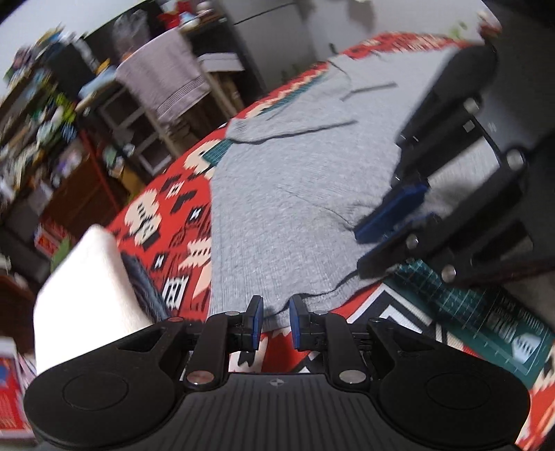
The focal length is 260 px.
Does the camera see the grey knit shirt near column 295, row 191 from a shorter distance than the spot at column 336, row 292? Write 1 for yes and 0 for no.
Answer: 0
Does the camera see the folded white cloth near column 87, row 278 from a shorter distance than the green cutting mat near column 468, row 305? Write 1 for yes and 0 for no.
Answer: 0
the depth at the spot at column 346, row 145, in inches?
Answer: 9.9 inches
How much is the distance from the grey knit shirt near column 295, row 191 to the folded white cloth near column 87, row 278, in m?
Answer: 0.202 metres
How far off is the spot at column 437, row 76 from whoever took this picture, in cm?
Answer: 10.4 centimetres
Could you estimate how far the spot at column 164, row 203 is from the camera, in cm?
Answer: 33.4 centimetres
